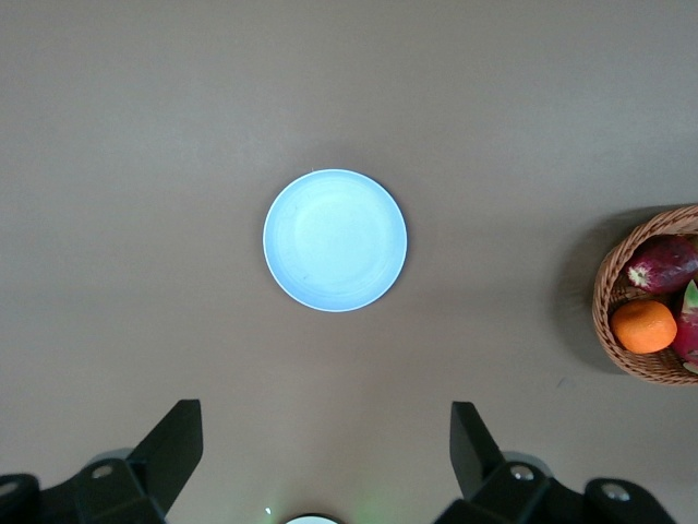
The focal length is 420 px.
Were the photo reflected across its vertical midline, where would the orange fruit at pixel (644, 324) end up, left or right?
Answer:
left
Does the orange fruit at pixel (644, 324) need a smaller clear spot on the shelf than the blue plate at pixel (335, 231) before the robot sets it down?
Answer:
yes
